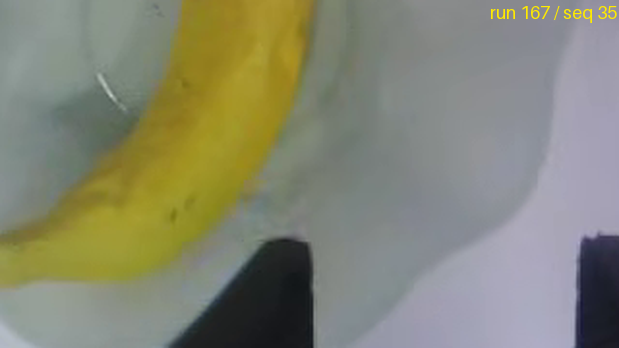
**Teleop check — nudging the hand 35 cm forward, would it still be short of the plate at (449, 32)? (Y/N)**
N

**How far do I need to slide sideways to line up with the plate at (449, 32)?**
right 0.3 cm

